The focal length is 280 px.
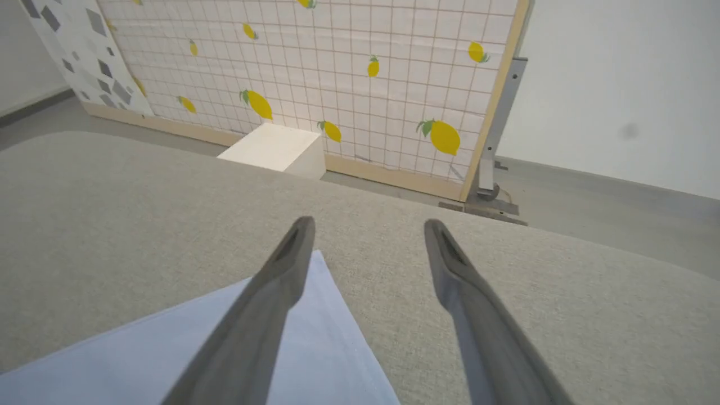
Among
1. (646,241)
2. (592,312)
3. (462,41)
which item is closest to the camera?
(592,312)

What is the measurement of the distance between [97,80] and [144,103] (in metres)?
0.242

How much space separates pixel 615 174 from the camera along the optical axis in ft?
2.396

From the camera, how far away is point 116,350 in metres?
0.175

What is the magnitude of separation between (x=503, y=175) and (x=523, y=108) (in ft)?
0.711

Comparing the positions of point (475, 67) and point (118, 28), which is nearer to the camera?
point (475, 67)

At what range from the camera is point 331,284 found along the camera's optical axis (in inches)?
8.42

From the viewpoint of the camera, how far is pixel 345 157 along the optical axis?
0.830 metres

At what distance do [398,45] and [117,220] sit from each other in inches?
22.33

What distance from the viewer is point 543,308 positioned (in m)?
0.207

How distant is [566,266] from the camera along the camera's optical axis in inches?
9.34

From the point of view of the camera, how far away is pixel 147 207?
28.1 cm

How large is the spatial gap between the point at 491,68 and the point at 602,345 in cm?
51.5

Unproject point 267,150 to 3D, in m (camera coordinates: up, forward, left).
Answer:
(0.139, 0.753, 0.248)

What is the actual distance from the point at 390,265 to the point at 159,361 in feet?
0.558

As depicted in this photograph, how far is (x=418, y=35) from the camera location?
0.553 meters

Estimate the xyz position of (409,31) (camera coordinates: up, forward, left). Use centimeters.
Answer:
(34.5, 55.4, -10.2)

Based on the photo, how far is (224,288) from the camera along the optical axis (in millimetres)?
210

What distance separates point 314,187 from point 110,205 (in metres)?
0.217

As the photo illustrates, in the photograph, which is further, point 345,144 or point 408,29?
point 345,144

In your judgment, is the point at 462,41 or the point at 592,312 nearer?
the point at 592,312

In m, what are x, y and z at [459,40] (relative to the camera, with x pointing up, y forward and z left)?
(0.313, 0.532, -0.196)

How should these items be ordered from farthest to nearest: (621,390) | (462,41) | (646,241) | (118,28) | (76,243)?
(118,28)
(646,241)
(462,41)
(76,243)
(621,390)
